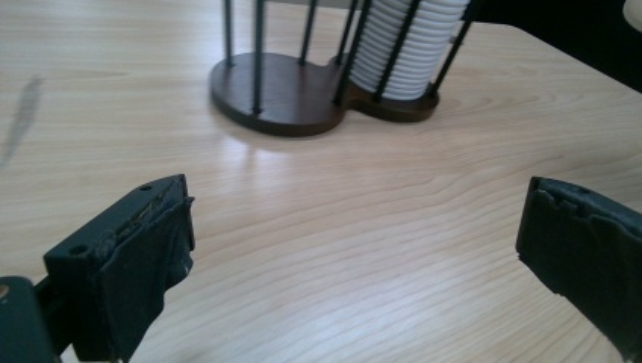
Measured from the camera, the farther of pixel (524, 86) and pixel (23, 182) is pixel (524, 86).
In this image, the depth of pixel (215, 144) is roughly 21 cm.
Between pixel (188, 319) and pixel (349, 130), the one that comes first in depth is pixel (188, 319).
In the comparison between pixel (146, 73) and pixel (389, 198), the closer to the camera is pixel (389, 198).
